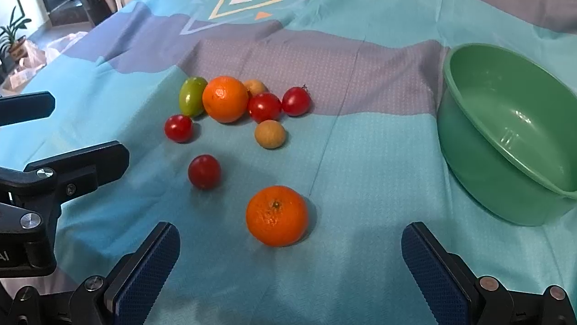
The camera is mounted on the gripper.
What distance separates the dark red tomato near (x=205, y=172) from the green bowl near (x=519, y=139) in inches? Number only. 13
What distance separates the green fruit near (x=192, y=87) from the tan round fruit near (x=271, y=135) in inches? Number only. 4
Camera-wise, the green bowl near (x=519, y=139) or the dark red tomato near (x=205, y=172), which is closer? dark red tomato
